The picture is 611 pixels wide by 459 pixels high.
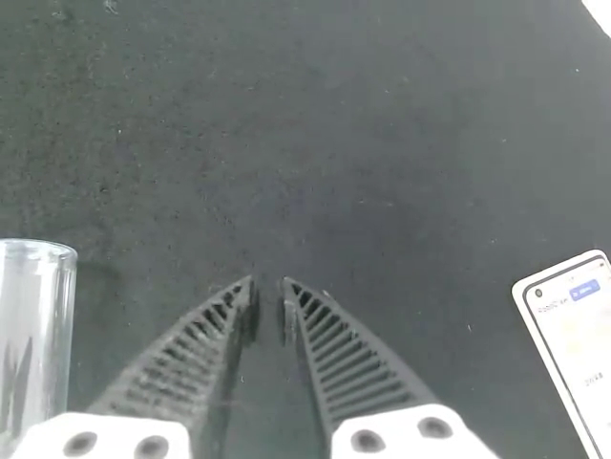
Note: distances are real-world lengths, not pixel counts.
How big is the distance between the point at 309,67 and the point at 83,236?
0.538 ft

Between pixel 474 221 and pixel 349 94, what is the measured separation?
0.11 m

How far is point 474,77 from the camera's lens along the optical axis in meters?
0.29

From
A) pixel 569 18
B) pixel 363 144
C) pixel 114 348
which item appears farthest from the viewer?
pixel 569 18

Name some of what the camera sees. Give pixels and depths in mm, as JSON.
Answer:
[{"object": "phone", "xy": [573, 326], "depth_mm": 251}, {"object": "bottle", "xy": [29, 326], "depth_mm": 180}]

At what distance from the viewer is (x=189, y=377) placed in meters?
0.09

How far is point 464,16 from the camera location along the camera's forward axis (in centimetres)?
30.1

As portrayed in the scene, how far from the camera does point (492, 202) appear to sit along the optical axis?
0.870 ft

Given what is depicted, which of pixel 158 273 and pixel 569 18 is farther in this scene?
pixel 569 18

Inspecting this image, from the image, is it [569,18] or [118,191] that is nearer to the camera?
[118,191]

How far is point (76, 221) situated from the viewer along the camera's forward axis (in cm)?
22.3

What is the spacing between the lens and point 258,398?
0.702ft

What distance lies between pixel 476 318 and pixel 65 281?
21.0cm

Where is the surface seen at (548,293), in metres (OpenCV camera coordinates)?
(0.145, 0.040, 0.254)

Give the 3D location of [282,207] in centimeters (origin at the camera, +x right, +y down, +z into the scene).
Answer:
(-1.0, -0.9, 24.3)

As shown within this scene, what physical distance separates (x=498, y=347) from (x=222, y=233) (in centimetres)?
16.5

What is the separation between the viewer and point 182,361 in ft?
0.31

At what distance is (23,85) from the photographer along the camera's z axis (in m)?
0.24
